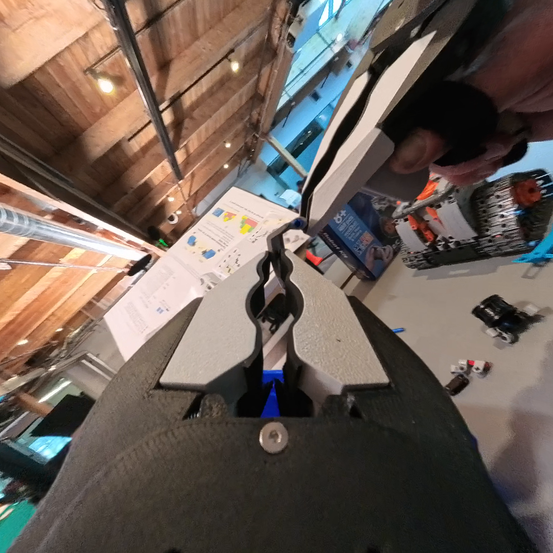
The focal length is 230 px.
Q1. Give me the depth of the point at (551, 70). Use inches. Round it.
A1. 4

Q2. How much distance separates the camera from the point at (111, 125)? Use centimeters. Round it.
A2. 299

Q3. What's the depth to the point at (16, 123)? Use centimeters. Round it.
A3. 228

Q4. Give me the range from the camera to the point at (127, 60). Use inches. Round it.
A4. 88

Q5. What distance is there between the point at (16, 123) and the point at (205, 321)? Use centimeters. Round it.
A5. 368

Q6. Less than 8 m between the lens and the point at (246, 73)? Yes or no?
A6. yes

